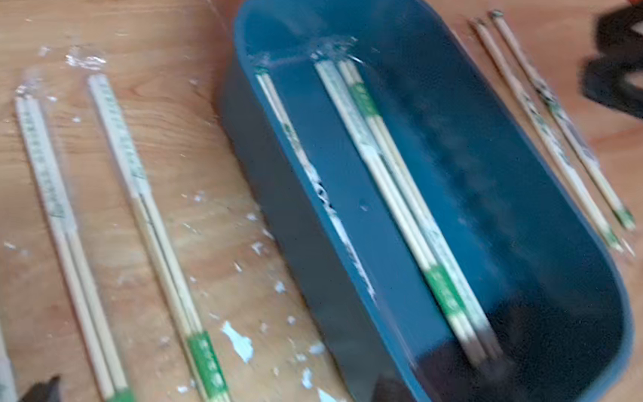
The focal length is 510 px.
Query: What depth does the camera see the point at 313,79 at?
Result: 0.357m
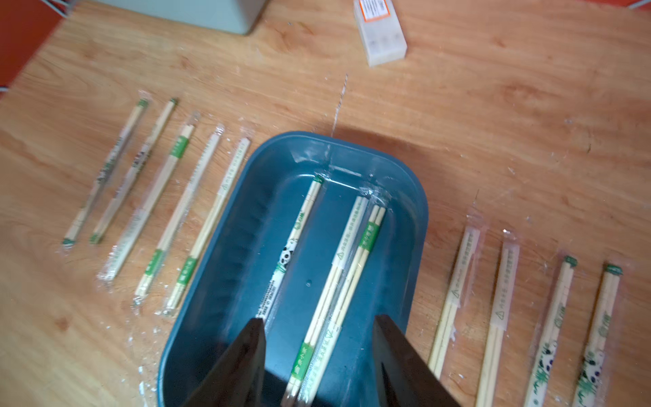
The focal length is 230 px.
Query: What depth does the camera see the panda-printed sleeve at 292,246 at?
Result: 0.244m
